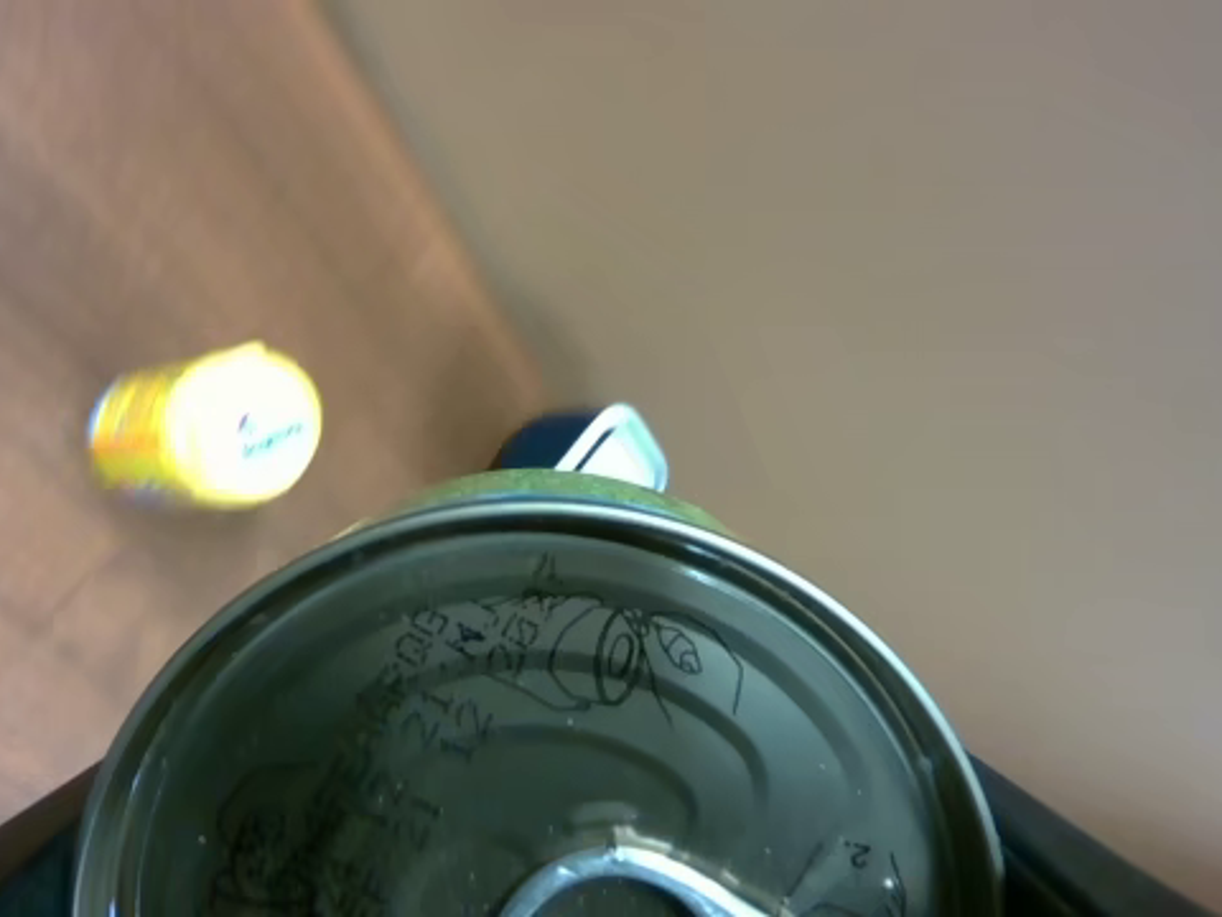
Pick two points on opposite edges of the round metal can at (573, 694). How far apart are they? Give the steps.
Actual size ≈ 6.4 cm
Opposite edges: (146, 694), (925, 694)
Size in the image = 925 - 146 = 779 px
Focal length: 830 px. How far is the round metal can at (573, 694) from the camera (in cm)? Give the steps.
Distance from the camera = focal length * actual size / size in the image = 830 * 6.4 / 779 = 6.8 cm
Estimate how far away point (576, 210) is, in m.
0.505
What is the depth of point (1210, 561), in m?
0.487
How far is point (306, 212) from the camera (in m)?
0.447
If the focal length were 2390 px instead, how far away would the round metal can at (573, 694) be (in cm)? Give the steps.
Distance from the camera = focal length * actual size / size in the image = 2390 * 6.4 / 779 = 19.6 cm
